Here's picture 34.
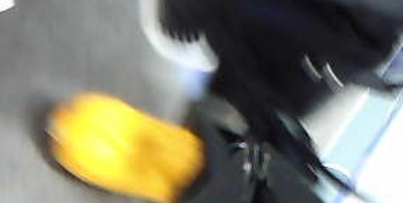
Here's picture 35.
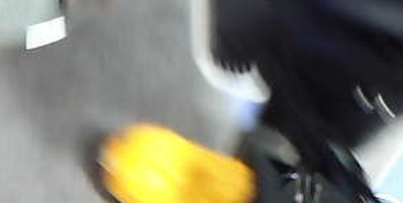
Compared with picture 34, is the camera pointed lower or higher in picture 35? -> higher
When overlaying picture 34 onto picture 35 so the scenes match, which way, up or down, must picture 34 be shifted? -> down
